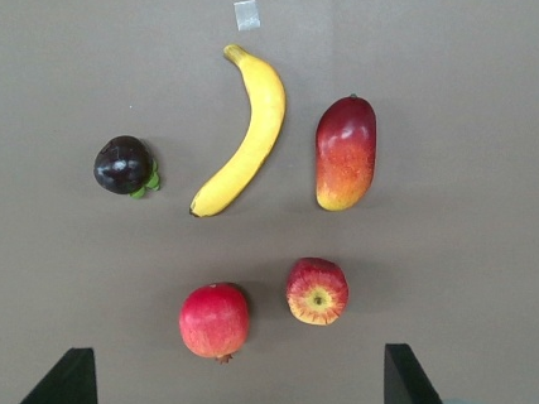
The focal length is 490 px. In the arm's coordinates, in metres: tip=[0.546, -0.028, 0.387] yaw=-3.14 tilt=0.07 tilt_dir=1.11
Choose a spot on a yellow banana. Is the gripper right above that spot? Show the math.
Yellow banana: at (217, 192)
Going straight down, the gripper lands at: (276, 173)
Gap right in the picture ~ -0.062 m
Gap up in the picture ~ -0.014 m
Picture right, in the arm's axes = (cos(yaw), sin(yaw)) = (cos(-3.14), sin(-3.14)) = (-1.000, -0.002)
Picture up, in the arm's axes = (-sin(yaw), cos(yaw)) = (0.002, -1.000)
Move = gap right * picture right + gap up * picture up = -0.062 * (-1.000, -0.002) + (-0.014) * (0.002, -1.000) = (0.062, 0.014) m
New position = tip + move = (0.546, -0.028) + (0.062, 0.014) = (0.608, -0.014) m
Length of the move = sqrt(0.062**2 + 0.014**2) = 0.064 m
Lined up (within 0.02 m)? 0.064 >= 0.02, so no
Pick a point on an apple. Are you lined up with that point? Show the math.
Apple: at (316, 280)
Going straight down, the gripper lands at: (276, 173)
Gap right in the picture ~ 0.042 m
Gap up in the picture ~ -0.105 m
Picture right, in the arm's axes = (cos(yaw), sin(yaw)) = (cos(-3.14), sin(-3.14)) = (-1.000, -0.002)
Picture up, in the arm's axes = (-sin(yaw), cos(yaw)) = (0.002, -1.000)
Move = gap right * picture right + gap up * picture up = 0.042 * (-1.000, -0.002) + (-0.105) * (0.002, -1.000) = (-0.042, 0.105) m
New position = tip + move = (0.546, -0.028) + (-0.042, 0.105) = (0.504, 0.077) m
Length of the move = sqrt((-0.042)**2 + 0.105**2) = 0.113 m
Lined up (within 0.02 m)? 0.113 >= 0.02, so no
